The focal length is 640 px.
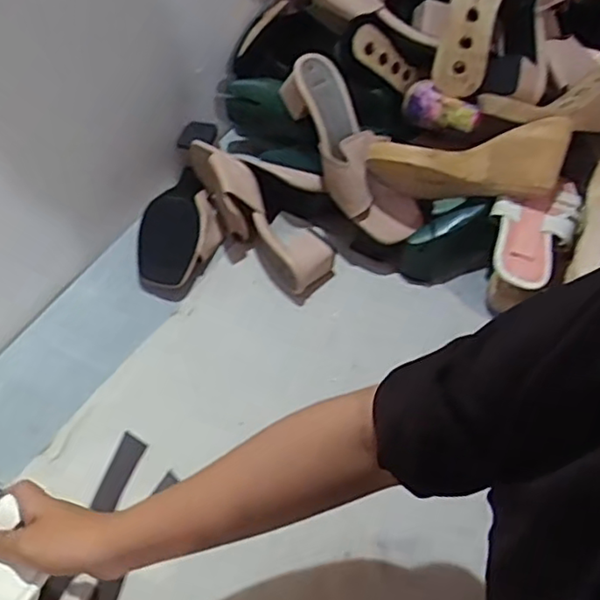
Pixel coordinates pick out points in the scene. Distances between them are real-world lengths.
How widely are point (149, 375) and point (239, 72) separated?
43.1 cm

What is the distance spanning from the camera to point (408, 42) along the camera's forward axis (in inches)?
29.25

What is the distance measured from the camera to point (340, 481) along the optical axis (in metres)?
0.45

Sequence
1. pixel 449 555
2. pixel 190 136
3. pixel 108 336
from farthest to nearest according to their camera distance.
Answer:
pixel 190 136 → pixel 108 336 → pixel 449 555

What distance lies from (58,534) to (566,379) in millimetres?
371

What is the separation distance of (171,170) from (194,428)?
38.1 centimetres

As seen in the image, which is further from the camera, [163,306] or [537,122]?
[163,306]

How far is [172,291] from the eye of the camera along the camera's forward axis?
78.3 cm

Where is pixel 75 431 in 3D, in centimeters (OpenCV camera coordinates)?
(-24.3, 14.3, 69.3)

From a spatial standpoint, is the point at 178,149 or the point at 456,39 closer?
the point at 456,39

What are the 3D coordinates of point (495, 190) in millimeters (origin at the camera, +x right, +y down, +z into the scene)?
(214, -120, 699)

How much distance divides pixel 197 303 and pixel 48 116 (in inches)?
10.31

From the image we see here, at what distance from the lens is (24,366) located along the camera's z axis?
74.6 cm

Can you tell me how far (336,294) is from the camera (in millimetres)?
766

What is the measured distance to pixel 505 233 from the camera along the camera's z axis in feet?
2.19

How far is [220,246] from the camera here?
2.685ft

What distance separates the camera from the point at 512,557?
1.098ft

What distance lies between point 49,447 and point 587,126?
27.07 inches

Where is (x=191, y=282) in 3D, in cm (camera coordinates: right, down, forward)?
(-13.3, -2.1, 78.8)

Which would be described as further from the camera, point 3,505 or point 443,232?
point 443,232

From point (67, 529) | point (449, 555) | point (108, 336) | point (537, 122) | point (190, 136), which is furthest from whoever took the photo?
point (190, 136)

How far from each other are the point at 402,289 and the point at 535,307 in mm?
426

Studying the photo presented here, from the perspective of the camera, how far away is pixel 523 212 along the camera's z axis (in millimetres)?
692
